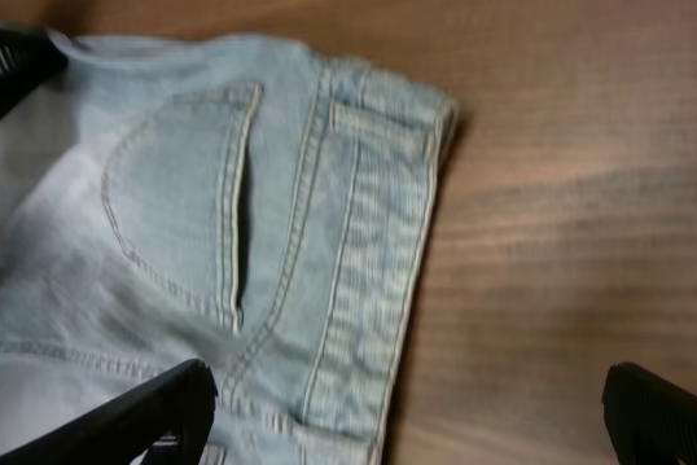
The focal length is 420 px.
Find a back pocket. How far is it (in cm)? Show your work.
Location: (171, 180)
Edge pixels: (168, 292), (185, 95)
Span in pixels = √((185 − 168)² + (292 − 95)²) = 198 px
Real span ≈ 12.9 cm
Depth = focal length × real span / span in pixels = 420 × 12.9 / 198 = 27.4 cm
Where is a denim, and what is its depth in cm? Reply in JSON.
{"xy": [218, 165], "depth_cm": 25.5}
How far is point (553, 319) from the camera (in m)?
0.180
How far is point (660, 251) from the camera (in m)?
0.165
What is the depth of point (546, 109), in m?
0.183
